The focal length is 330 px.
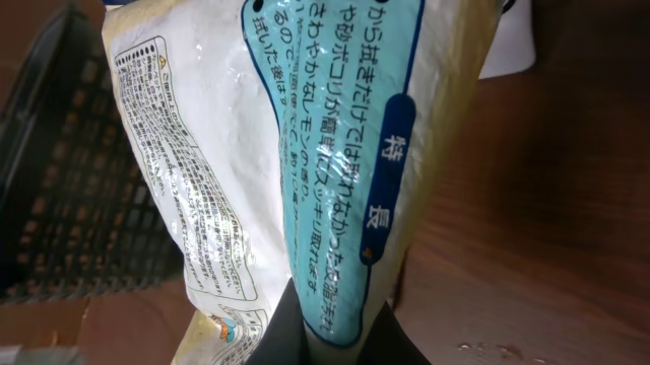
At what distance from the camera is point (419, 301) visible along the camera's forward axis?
322 millimetres

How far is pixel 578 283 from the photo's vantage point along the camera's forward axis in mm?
252

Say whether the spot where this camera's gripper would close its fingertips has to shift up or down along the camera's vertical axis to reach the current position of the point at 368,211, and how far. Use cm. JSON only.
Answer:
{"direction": "up", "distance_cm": 2.9}

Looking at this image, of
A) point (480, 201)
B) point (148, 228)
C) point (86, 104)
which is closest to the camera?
point (480, 201)

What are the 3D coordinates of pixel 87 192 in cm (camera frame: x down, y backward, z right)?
(1.5, -43.9, -31.5)

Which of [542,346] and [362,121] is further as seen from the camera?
[542,346]

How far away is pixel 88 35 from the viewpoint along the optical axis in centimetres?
41.0

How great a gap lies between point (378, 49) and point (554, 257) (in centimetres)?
28.4

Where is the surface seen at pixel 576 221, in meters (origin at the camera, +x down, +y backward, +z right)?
(0.033, -0.263, 0.205)

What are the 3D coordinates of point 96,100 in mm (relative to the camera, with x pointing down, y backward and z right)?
(-106, -429, -296)

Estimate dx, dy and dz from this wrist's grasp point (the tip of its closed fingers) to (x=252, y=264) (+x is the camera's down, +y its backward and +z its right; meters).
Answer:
(0.001, -0.048, -0.030)

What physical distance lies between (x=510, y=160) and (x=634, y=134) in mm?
87

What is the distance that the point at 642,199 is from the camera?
0.242 m

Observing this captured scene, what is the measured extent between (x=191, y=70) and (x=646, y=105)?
1.080ft

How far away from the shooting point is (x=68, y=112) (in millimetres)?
403

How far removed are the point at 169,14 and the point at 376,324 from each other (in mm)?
136

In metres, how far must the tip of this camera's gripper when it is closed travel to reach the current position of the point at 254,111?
0.069

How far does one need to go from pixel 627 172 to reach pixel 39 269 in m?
0.619

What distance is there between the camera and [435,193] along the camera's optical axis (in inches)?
13.40

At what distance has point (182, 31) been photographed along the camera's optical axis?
12.8 centimetres

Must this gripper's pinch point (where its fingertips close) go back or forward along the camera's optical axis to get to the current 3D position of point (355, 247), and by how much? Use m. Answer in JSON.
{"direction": "back", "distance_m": 0.029}

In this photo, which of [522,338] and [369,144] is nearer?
[369,144]

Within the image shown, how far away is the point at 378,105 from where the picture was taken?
0.064 metres

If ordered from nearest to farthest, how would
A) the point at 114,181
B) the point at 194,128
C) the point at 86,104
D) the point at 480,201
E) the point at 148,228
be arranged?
1. the point at 194,128
2. the point at 480,201
3. the point at 86,104
4. the point at 114,181
5. the point at 148,228

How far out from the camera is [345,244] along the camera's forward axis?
0.216 ft

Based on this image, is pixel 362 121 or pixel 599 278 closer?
pixel 362 121
